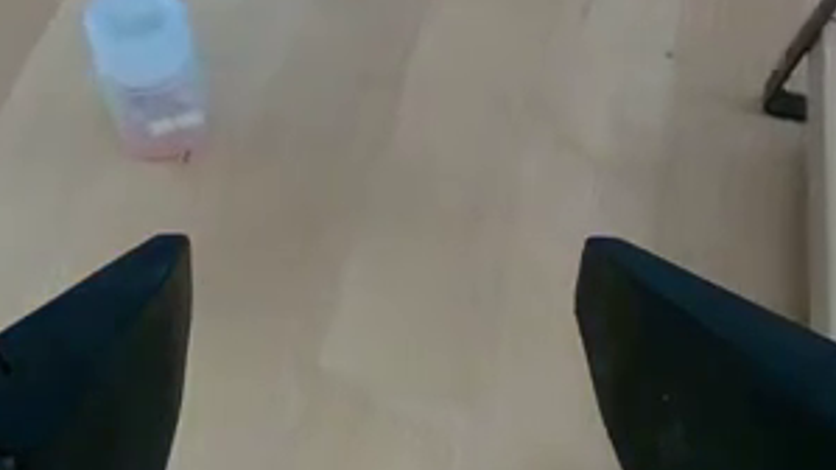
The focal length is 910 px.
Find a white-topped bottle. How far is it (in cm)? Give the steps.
Location: (135, 18)
Edge pixels: (99, 81), (197, 59)
Size in pixels = √((197 - 99)² + (81 - 59)²) = 100 px
Actual size ≈ 3.2 cm
Depth = focal length × actual size / size in pixels = 910 × 3.2 / 100 = 29.1 cm
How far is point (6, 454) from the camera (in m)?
0.060
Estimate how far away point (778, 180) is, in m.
0.314
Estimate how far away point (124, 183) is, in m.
0.319
